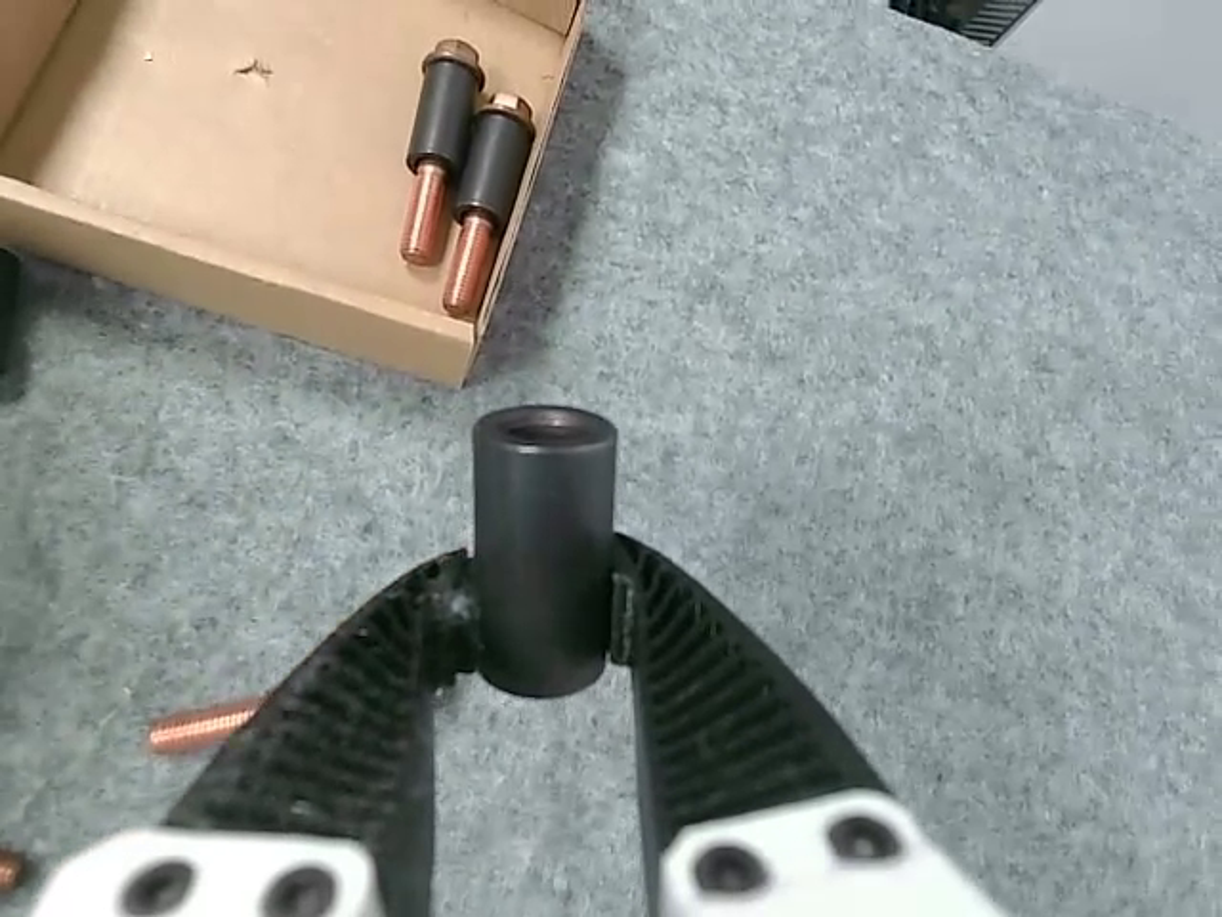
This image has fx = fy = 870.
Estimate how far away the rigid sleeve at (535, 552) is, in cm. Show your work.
Physical size: about 1.9 cm
Edge pixels: (474, 552), (611, 552)
Size in pixels = 611 - 474 = 137 px
Depth = focal length * physical size / size in pixels = 870 * 1.9 / 137 = 12.1 cm
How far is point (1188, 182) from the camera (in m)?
0.352
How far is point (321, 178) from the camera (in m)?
0.279
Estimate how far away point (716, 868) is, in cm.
7.9
